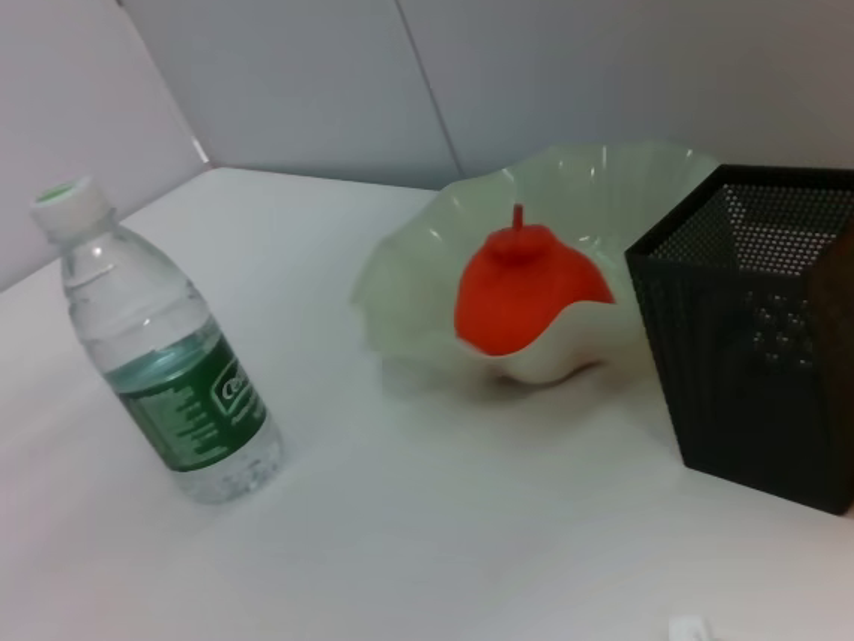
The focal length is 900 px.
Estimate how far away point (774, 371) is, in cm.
32.4
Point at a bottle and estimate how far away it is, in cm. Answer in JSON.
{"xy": [147, 330], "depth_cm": 42.6}
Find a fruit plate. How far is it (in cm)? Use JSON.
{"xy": [594, 193], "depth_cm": 56.3}
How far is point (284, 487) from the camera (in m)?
0.475
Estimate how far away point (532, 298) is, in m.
0.452
